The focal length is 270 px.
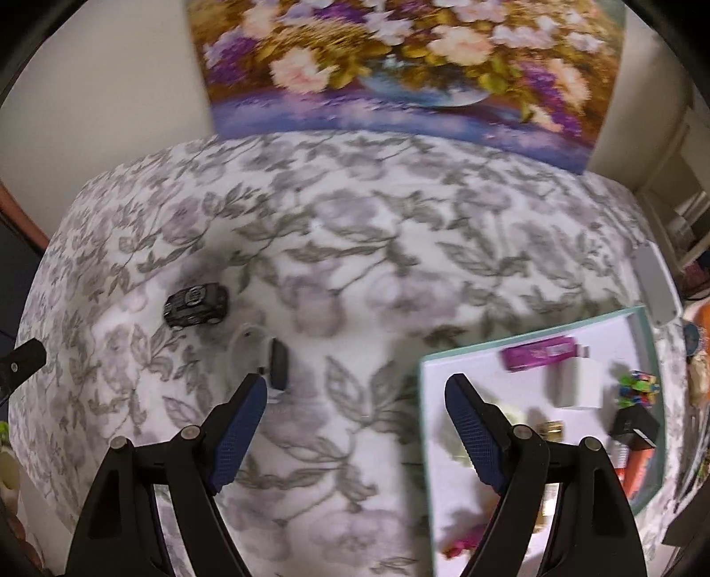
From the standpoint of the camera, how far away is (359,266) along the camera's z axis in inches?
9.11

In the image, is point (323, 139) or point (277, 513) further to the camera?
point (323, 139)

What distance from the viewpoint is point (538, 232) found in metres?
0.243

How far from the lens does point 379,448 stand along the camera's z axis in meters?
0.177

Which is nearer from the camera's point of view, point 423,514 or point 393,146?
point 423,514

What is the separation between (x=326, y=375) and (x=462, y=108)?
1.157 feet

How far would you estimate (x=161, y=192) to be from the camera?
11.97 inches

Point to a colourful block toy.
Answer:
[639, 391]

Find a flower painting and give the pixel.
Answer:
(400,67)

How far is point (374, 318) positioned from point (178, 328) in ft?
0.599

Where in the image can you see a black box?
(635, 424)

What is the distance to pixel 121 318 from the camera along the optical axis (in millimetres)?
224

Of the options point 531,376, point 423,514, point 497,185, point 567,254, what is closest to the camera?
point 423,514

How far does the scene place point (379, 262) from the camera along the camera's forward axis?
23.2 centimetres

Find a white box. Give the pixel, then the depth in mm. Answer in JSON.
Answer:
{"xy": [579, 384], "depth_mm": 155}

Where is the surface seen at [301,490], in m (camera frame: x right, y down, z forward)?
(-0.039, 0.137, 0.166)

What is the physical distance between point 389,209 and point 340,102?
0.185 m

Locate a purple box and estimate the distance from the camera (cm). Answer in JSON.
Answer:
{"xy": [539, 353], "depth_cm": 18.3}

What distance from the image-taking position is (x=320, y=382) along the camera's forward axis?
198mm

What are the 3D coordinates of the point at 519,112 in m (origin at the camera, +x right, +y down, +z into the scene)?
(0.220, -0.256, 0.243)

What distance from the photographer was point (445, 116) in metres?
0.281

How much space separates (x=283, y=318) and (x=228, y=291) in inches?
2.45
